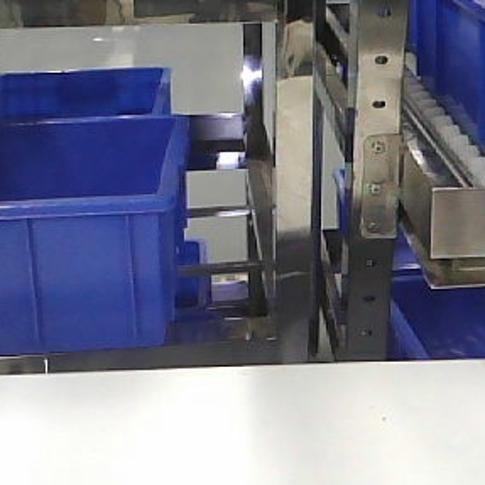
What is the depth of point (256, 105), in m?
1.678
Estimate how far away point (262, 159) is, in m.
1.600
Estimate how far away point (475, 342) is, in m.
1.404
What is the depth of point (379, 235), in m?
0.913
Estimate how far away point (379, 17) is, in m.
0.812
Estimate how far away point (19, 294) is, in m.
0.869
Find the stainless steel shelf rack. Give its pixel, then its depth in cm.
(355, 215), 90.2 cm
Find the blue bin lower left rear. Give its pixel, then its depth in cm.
(87, 93), 158.4 cm
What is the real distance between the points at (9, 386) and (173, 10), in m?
0.382
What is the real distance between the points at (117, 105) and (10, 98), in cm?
19.9
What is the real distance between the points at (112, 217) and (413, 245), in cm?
31.0
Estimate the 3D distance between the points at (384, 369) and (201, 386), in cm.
17.3
